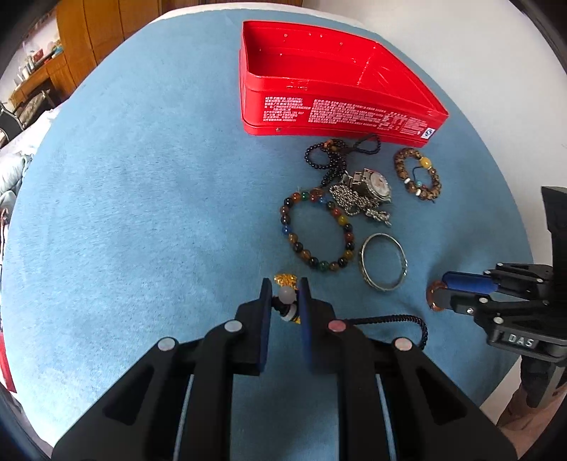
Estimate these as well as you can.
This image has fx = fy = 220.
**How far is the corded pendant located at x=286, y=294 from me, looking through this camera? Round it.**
Approximately 12 cm.

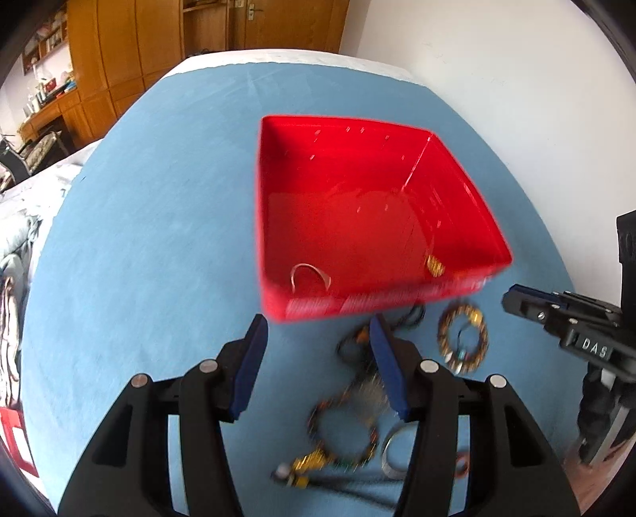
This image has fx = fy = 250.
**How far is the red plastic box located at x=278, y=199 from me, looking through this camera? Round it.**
Approximately 28 cm.

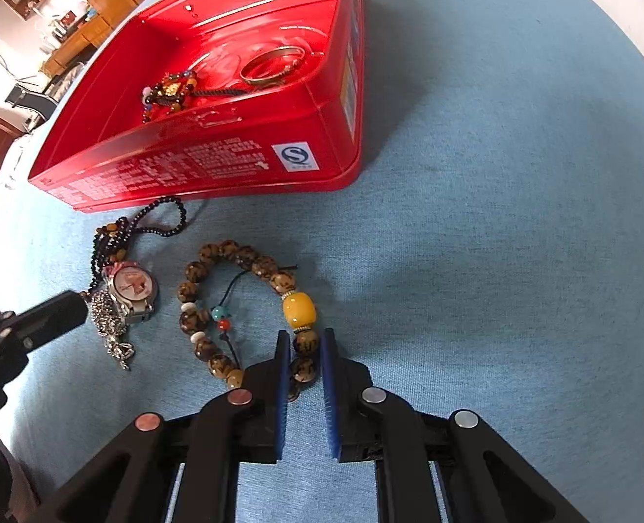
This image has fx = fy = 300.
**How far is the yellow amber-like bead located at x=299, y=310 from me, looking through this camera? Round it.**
Approximately 12 cm.

